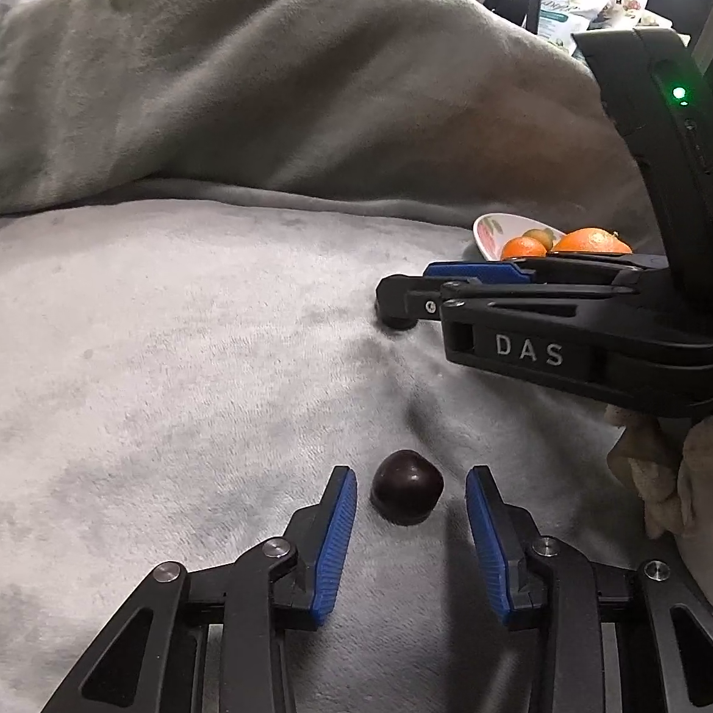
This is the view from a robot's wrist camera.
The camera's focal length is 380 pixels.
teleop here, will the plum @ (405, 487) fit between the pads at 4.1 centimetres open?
Yep
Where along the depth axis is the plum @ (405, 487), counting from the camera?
About 11.9 centimetres
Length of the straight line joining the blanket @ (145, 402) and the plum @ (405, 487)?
About 10.5 centimetres
